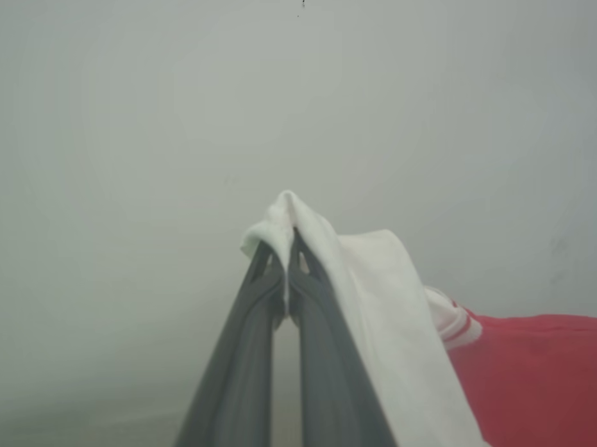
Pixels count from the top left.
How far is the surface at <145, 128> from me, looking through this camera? 35.9 cm.
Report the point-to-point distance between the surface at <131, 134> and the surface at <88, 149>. 5.1 cm.
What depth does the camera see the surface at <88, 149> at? 35.0 cm.
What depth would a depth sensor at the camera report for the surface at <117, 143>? 35.3 cm.
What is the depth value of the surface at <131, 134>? 35.6 cm.
